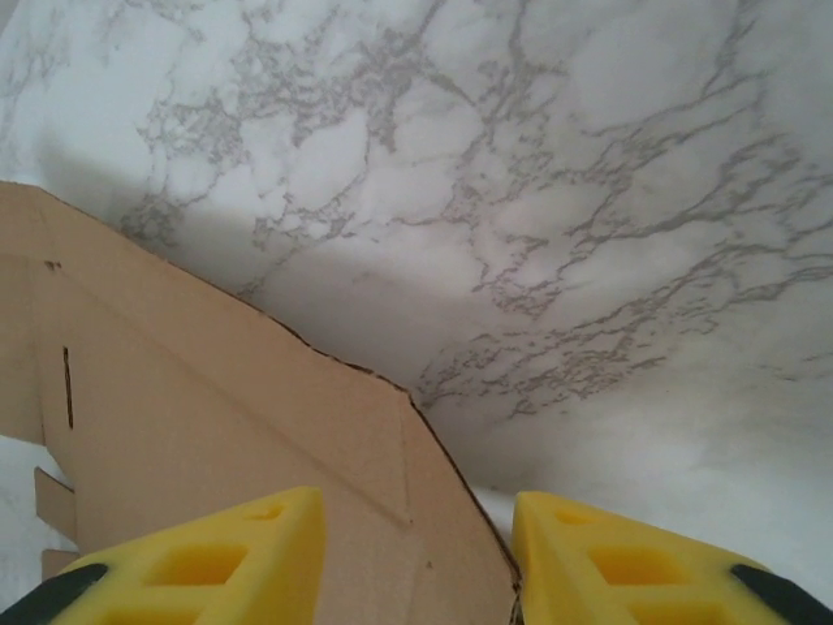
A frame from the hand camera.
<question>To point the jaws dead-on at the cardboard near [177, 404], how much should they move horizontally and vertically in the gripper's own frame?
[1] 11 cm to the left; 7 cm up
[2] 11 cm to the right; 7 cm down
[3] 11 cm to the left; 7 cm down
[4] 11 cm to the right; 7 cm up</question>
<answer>[3]</answer>
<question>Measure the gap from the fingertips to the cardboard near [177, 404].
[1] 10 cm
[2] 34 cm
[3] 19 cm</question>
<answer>[3]</answer>
